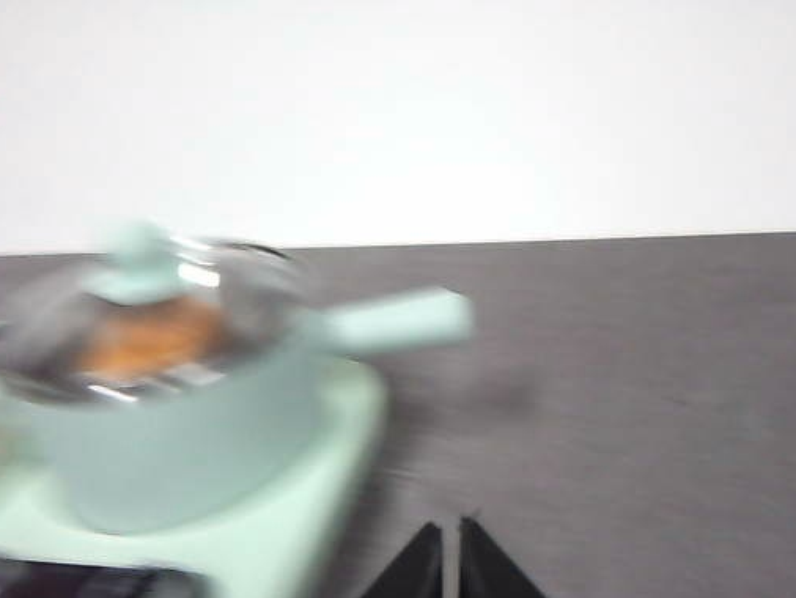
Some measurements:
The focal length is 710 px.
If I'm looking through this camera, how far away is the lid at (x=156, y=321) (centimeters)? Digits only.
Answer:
35.5
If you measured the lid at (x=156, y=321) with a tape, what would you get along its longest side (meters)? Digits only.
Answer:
0.149
